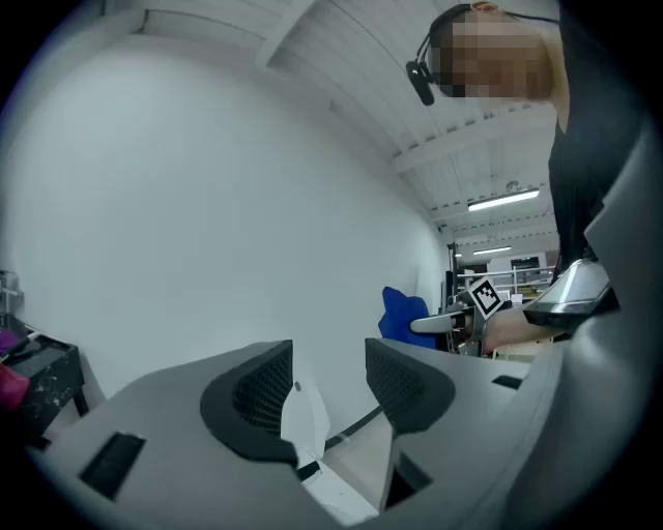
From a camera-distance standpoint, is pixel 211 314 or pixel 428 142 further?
pixel 428 142

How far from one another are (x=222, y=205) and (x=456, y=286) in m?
2.271

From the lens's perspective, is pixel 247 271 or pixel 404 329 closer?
pixel 404 329

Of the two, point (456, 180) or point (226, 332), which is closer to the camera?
point (226, 332)

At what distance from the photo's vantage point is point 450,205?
270.6 centimetres

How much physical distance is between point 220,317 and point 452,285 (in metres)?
2.253

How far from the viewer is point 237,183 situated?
54.3cm

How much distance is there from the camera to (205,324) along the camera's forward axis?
40.4 cm

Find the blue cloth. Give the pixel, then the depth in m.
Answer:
(403,314), 0.262 m

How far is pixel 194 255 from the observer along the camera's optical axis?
41.5 centimetres

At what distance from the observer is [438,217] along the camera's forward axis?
2.910 m

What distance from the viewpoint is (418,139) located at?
57.95 inches

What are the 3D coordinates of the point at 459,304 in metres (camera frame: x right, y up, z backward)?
(0.257, -0.083, -0.258)

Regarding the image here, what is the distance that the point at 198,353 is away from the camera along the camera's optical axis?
1.195 ft

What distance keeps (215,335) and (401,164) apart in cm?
242.5

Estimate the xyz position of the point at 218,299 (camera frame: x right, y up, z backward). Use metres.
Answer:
(-0.381, -0.120, -0.451)

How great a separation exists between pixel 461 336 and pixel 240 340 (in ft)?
2.076

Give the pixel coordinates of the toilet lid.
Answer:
[303, 422]

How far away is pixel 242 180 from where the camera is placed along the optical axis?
55.9cm
